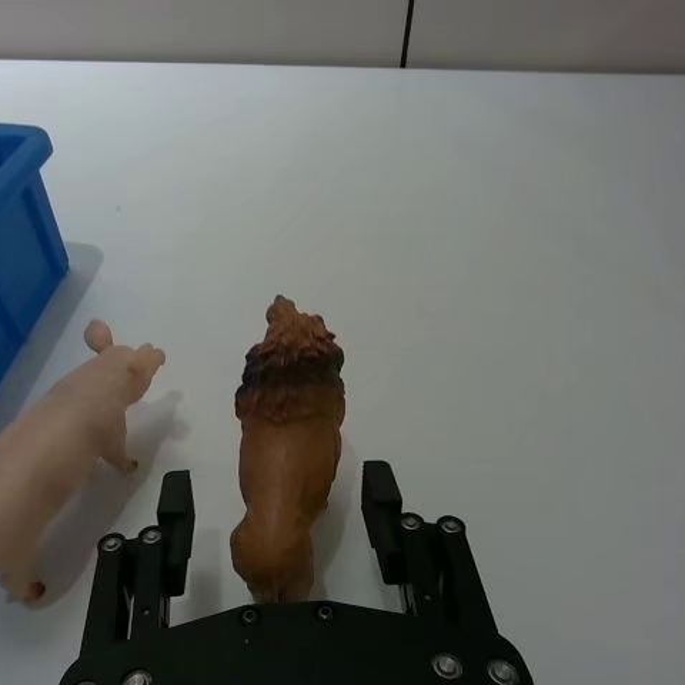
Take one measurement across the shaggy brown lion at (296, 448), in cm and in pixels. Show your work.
Actual size ≈ 2.9 cm
Endpoints: (240, 447), (340, 450)
Size in pixels = √((340 - 240)² + (450 - 447)²) = 100 px
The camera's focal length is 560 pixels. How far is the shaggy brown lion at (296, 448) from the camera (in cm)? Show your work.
Depth = focal length · actual size / size in pixels = 560 · 2.9 / 100 = 16.2 cm
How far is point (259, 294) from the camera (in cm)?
28.8
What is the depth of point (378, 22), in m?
0.447
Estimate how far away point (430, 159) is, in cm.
36.6
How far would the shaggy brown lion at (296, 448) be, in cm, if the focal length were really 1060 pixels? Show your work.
Depth = focal length · actual size / size in pixels = 1060 · 2.9 / 100 = 30.7 cm
